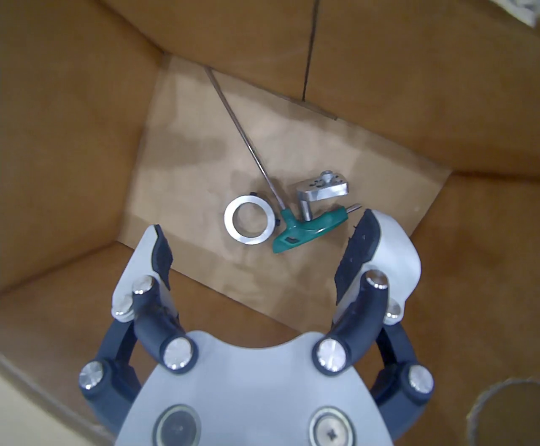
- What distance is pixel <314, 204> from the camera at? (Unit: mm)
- about 195 millimetres
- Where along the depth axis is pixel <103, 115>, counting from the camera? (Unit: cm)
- about 16.1 centimetres
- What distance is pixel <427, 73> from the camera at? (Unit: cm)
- about 7.6 centimetres
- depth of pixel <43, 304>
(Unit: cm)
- about 14.3 centimetres
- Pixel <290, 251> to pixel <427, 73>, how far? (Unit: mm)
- about 171 millimetres
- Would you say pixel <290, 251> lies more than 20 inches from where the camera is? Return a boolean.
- false
